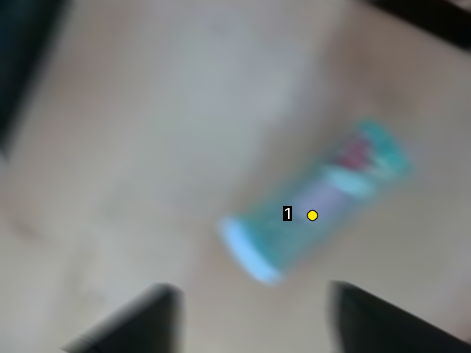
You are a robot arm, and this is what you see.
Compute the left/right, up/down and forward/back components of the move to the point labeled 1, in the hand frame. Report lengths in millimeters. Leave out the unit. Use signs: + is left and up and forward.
-26, +5, +58

